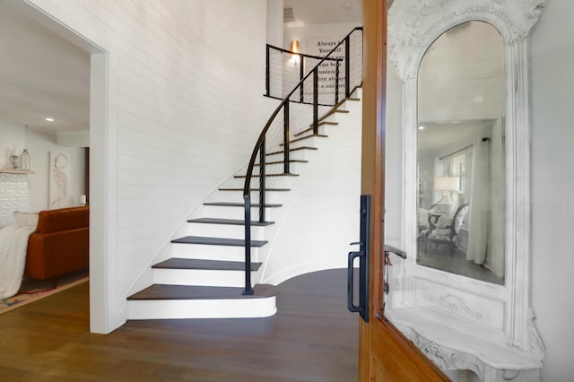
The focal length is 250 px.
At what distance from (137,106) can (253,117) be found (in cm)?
224

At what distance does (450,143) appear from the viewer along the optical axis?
1.11m

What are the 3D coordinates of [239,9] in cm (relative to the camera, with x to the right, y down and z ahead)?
(-75, -290, 404)

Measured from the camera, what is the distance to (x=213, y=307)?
2.31 m

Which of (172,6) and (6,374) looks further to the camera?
(172,6)

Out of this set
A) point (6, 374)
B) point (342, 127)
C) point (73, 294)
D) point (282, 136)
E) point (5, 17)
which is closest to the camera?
point (6, 374)

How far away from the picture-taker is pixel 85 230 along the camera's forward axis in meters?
3.21

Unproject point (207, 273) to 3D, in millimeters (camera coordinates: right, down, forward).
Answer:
(-801, 828, 2551)

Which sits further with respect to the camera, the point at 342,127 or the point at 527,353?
the point at 342,127

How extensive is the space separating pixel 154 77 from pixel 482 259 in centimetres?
298

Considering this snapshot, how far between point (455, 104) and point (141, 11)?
2.77 metres

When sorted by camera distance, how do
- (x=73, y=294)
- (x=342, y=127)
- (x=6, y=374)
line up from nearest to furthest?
(x=6, y=374)
(x=73, y=294)
(x=342, y=127)

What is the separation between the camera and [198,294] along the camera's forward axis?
236 centimetres

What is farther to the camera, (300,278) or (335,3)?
(335,3)

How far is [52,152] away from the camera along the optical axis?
6781mm

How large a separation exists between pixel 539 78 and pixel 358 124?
2954 millimetres

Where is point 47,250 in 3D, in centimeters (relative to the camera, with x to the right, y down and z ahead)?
(-263, 66, 278)

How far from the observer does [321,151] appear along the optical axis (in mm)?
3691

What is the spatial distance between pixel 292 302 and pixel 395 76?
7.55 feet

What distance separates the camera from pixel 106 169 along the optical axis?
2.02m

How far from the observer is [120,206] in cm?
216

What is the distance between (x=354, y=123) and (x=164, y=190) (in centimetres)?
271

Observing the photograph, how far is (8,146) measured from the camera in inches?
231
